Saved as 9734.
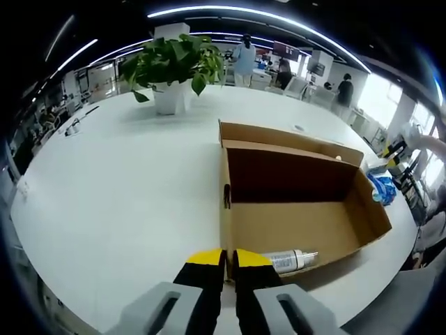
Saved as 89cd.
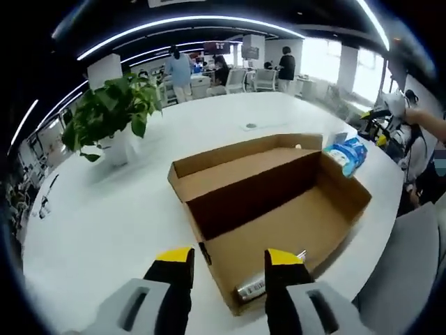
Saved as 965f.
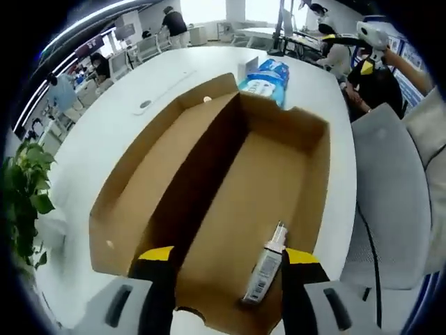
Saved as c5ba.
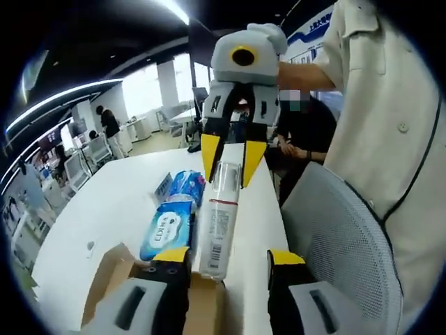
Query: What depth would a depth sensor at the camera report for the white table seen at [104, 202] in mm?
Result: 474 mm.
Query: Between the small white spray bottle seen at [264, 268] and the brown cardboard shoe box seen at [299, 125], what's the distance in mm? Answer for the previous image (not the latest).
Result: 219 mm.
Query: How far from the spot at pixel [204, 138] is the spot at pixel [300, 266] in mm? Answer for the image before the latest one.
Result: 164 mm.
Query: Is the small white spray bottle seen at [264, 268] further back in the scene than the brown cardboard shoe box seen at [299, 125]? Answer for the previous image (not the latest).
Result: No.
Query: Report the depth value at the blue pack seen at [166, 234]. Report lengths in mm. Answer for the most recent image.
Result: 298 mm.
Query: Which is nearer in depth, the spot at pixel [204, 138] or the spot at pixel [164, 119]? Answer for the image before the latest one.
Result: The spot at pixel [204, 138].
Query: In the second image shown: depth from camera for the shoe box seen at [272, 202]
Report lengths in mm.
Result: 283 mm.
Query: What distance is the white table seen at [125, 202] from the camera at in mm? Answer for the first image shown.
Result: 212 mm.
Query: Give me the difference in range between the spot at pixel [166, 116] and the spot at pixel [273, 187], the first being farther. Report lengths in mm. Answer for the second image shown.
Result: 428 mm.
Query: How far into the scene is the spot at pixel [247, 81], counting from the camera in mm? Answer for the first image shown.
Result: 2265 mm.
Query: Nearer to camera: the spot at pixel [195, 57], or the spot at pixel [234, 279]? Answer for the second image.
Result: The spot at pixel [234, 279].
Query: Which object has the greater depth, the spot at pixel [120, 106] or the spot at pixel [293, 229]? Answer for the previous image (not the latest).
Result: The spot at pixel [120, 106].
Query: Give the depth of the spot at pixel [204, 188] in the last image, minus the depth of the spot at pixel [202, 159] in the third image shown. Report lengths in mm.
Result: 313 mm.
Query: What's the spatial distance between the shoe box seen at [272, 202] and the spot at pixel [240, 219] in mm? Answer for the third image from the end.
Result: 75 mm.
